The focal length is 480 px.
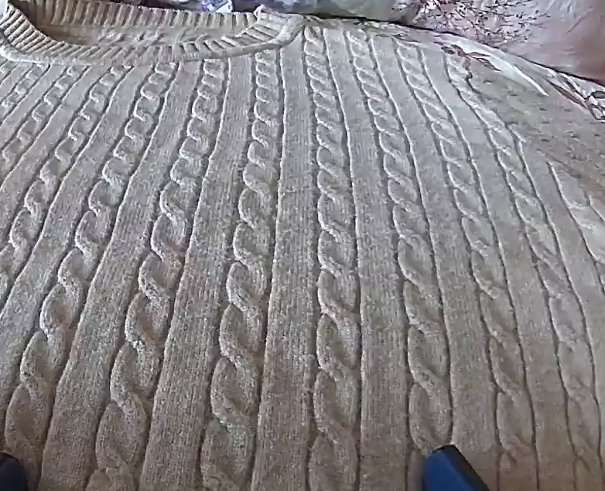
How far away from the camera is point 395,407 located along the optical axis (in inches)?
4.73

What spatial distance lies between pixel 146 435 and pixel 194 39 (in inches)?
10.50

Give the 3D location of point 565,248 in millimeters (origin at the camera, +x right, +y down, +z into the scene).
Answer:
(107, -3, 174)

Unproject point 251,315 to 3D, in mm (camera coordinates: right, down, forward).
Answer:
(-15, 20, 136)

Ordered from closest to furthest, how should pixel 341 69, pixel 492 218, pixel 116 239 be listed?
pixel 116 239
pixel 492 218
pixel 341 69

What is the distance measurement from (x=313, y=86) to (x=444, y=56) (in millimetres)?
110

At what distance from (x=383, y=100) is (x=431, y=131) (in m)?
0.034

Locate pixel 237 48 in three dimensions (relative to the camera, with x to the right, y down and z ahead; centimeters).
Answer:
(-3.6, -12.3, 27.7)

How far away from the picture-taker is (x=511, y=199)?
0.632 ft

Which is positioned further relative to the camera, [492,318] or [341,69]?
[341,69]

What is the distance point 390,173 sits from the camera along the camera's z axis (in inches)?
7.71

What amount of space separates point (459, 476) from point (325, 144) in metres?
0.149

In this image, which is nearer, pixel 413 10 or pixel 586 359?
pixel 586 359

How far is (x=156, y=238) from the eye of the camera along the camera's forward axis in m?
0.154

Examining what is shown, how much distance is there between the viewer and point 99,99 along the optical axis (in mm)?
225

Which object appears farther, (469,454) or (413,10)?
(413,10)

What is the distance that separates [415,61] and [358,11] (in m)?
0.092

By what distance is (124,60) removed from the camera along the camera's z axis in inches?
10.26

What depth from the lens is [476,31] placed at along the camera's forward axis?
34.3cm

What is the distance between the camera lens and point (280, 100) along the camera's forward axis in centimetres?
23.2

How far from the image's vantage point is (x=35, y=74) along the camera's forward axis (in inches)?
9.91

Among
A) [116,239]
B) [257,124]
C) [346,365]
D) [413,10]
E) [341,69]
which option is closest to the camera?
[346,365]

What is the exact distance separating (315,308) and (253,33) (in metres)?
0.230
